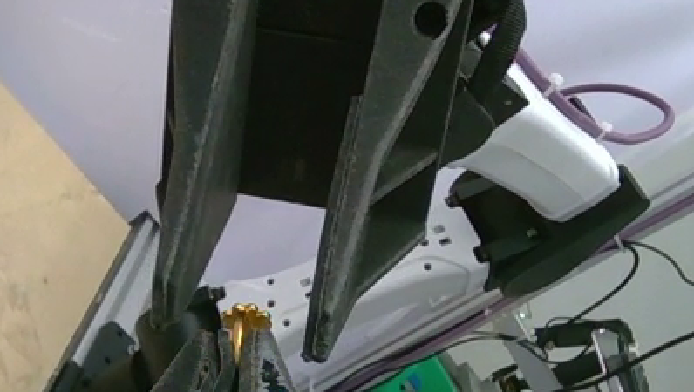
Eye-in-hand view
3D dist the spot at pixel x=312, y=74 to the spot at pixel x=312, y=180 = 32 millimetres
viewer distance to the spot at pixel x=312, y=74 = 208 millimetres
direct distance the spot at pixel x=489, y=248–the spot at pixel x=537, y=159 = 110 millimetres
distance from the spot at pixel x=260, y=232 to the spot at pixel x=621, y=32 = 445 millimetres
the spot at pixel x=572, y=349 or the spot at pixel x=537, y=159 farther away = the spot at pixel x=572, y=349
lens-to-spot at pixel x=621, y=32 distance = 825 millimetres
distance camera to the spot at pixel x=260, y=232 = 860 millimetres
